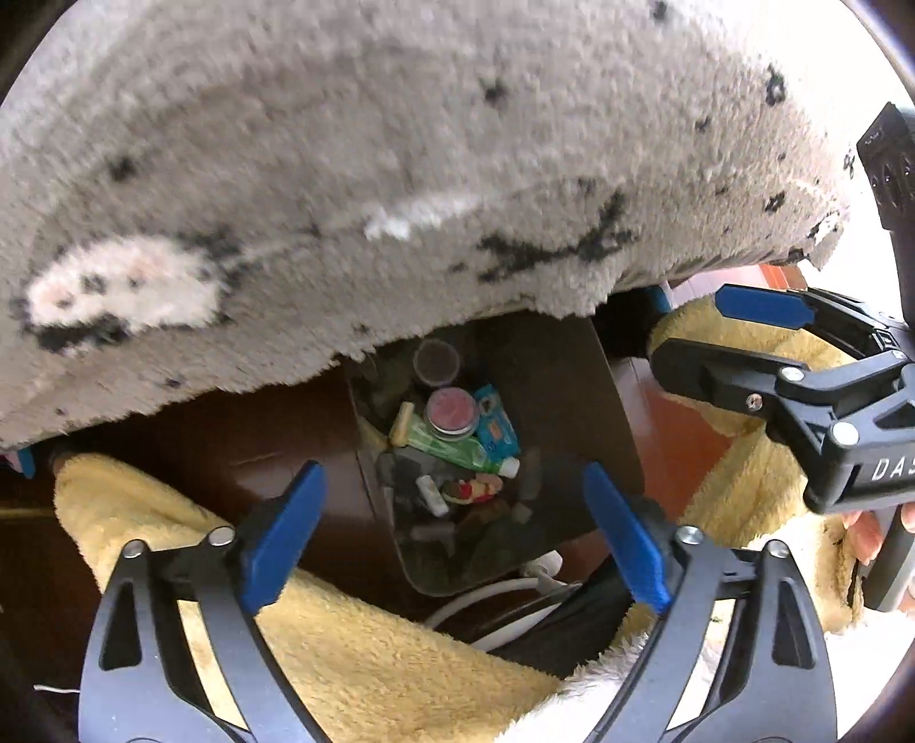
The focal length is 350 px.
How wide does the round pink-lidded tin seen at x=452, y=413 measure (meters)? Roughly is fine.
About 0.07m
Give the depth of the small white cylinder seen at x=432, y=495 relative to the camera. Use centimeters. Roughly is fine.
About 40cm
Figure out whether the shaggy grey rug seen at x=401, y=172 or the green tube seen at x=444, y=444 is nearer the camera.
The shaggy grey rug
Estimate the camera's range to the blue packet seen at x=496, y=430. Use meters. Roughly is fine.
About 0.43m
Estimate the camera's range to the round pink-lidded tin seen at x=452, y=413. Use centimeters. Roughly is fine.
About 43cm
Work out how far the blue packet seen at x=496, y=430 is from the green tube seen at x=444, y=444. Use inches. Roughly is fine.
About 3in
